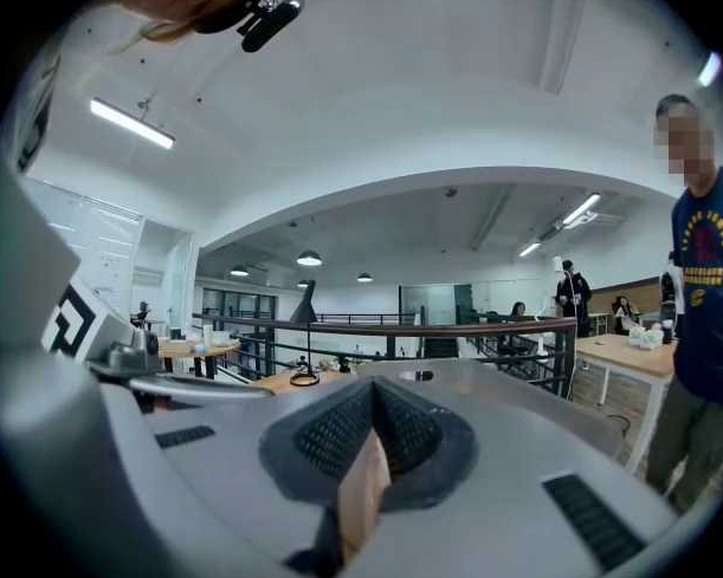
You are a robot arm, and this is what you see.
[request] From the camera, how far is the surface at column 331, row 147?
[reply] Around 1.68 m.
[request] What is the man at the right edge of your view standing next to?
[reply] A table with a wooden top
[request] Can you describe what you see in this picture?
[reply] A fisheye view over a grey gripper with dark textured fingers, showing a white-walled office with a railing, wooden-topped tables, hanging lamps and several people, including one standing close by on the right.
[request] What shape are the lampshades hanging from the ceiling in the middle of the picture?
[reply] Dome-shaped
